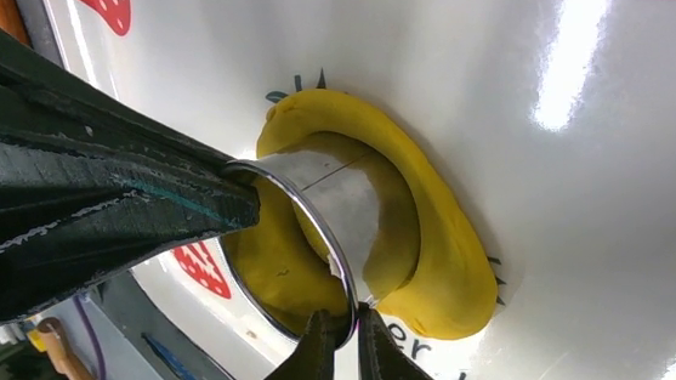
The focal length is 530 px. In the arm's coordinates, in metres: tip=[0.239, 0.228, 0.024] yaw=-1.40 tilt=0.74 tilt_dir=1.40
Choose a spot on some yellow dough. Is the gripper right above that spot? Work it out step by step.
Yellow dough: at (443, 304)
Where the gripper would land: (388, 289)
Offset right in the picture ≈ 0.020 m
Offset up in the picture ≈ 0.008 m, ignoring height (the point only appears below the landing spot because of the viewpoint)
Picture right, in the arm's axes = (cos(yaw), sin(yaw)) = (cos(-1.40), sin(-1.40)) = (0.170, -0.985)
Picture up, in the arm's axes = (-sin(yaw), cos(yaw)) = (0.985, 0.170)
Move = offset right * picture right + offset up * picture up = 0.020 * (0.170, -0.985) + 0.008 * (0.985, 0.170) = (0.011, -0.018) m
New position = tip + move = (0.239, 0.228) + (0.011, -0.018) = (0.250, 0.210) m
Length of the move = sqrt(0.011^2 + (-0.018)^2) = 0.021 m
Lined up (within 0.02 m)? 0.021 >= 0.02, so no
